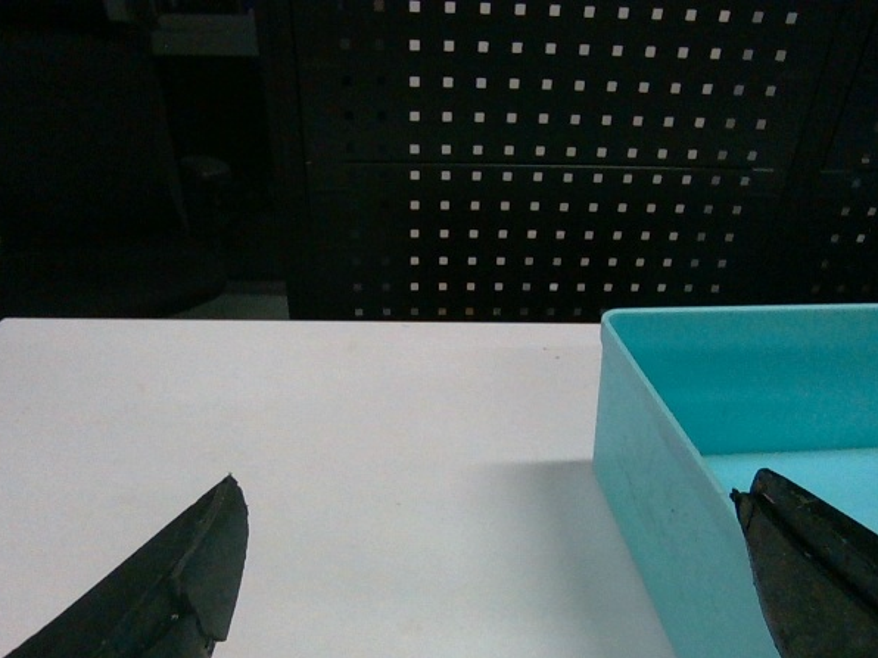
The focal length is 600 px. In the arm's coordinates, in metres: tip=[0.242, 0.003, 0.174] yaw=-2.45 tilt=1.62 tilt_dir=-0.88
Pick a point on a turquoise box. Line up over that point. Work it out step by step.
Turquoise box: pixel (669, 420)
Going straight down, the gripper lands: below the image
Offset right in the image ≈ 0.089 m
Offset up in the image ≈ 0.135 m
Image right, in the arm's axes = (cos(yaw), sin(yaw)) = (cos(-2.45), sin(-2.45)) = (-0.770, -0.638)
Image up, in the arm's axes = (-sin(yaw), cos(yaw)) = (0.638, -0.770)
Move = offset right * image right + offset up * image up = 0.089 * (-0.770, -0.638) + 0.135 * (0.638, -0.770) = (0.018, -0.161) m
Target = tip + move = (0.242, 0.003) + (0.018, -0.161) = (0.260, -0.158) m
Distance to move = sqrt(0.018^2 + (-0.161)^2) = 0.162 m
Lined up already (within 0.02 m)? 0.162 >= 0.02, so no
